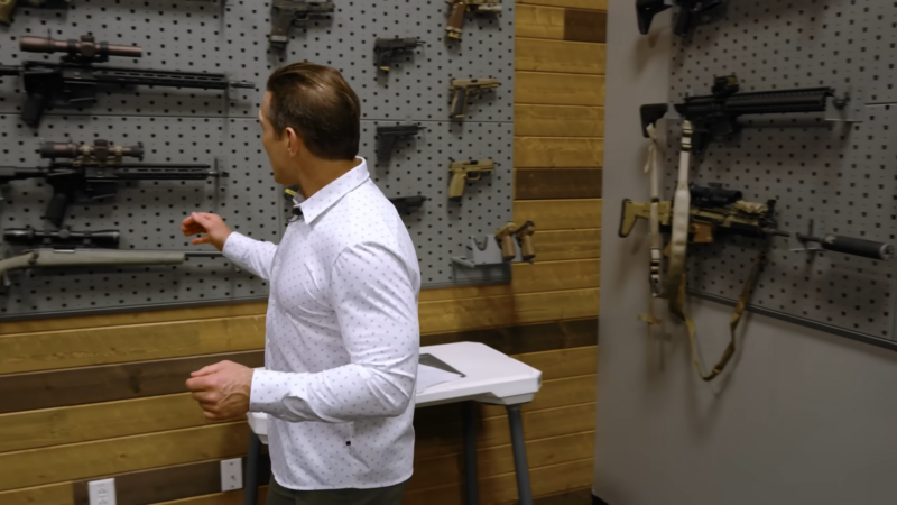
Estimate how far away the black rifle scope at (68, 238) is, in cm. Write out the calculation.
Endpoints: (3, 235), (119, 239)
Real size ≈ 34.6 cm
Size in pixels = √((119 − 3)² + (239 − 235)²) = 116 px
Focal length ≈ 690 px
Distance from the camera = focal length × real size ÷ size in pixels = 690 × 34.6 ÷ 116 = 205.8 cm
